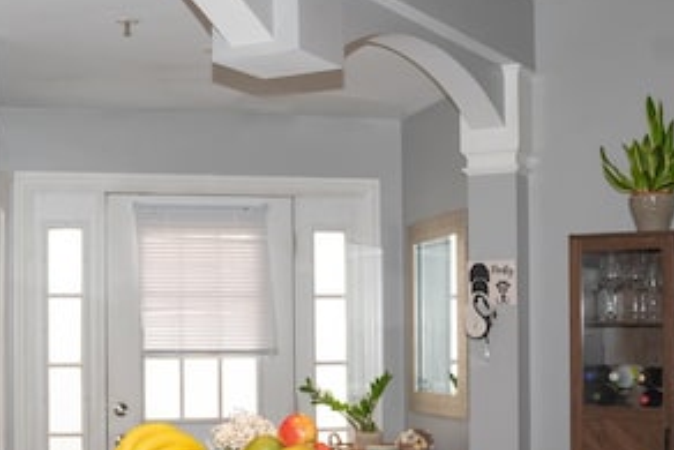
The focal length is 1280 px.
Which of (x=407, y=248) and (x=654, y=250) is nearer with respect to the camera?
(x=654, y=250)

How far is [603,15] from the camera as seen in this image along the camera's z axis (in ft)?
17.9

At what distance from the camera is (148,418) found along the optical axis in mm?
6639

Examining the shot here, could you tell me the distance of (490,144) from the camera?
5413mm

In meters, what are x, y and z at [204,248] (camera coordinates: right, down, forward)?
(-0.70, 0.12, 6.74)

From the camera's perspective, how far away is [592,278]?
4.99 m

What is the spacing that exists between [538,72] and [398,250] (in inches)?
66.5

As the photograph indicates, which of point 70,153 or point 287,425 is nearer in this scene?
point 287,425

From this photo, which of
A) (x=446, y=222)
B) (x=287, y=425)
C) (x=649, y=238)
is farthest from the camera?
(x=446, y=222)

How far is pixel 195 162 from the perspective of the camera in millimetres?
6778

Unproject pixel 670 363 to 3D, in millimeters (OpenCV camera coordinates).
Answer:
(1201, 505, 4800)

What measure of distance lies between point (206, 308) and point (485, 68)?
218 centimetres

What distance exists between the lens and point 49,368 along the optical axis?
21.0 feet

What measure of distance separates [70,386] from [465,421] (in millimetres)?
2009

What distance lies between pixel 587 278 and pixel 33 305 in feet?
9.36

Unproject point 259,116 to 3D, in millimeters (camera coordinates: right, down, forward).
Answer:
(-417, -582, 6912)

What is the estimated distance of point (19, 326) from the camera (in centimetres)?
632

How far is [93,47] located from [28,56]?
312 mm

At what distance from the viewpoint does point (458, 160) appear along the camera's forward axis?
622cm

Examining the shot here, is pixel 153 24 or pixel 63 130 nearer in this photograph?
pixel 153 24

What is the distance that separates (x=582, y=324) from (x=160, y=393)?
2529 millimetres

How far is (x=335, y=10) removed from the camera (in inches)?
160

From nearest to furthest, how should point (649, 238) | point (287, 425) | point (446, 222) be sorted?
point (287, 425) → point (649, 238) → point (446, 222)
